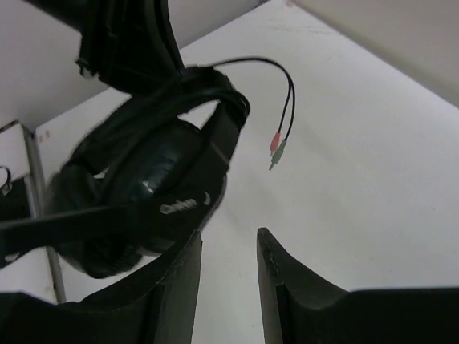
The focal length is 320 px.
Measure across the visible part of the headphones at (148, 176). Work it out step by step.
Actual size ≈ 16.6 cm
Opposite edges: (58, 253), (244, 96)
Apparent size = √((244 − 58)² + (253 − 96)²) = 243 px
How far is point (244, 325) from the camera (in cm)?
41.4
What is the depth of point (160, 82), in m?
0.29
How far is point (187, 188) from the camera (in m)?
0.19
